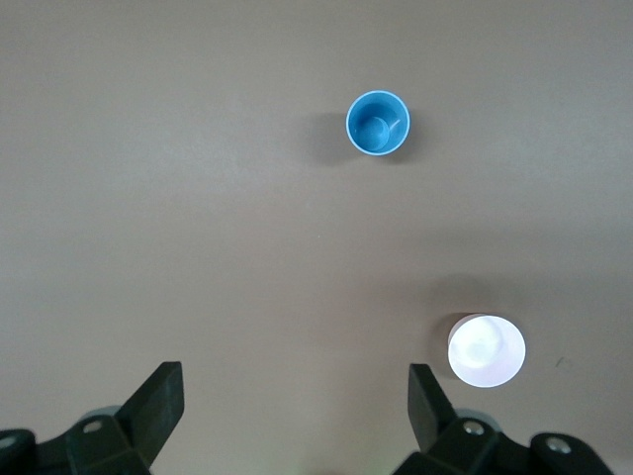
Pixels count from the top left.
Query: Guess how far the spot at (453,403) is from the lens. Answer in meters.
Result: 0.658 m
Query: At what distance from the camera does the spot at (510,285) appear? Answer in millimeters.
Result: 622 mm
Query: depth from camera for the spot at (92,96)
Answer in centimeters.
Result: 61.7 cm
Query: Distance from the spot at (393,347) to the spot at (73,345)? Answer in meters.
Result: 0.570 m
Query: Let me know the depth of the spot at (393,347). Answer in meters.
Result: 0.649 m
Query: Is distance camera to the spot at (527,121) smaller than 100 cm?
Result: yes
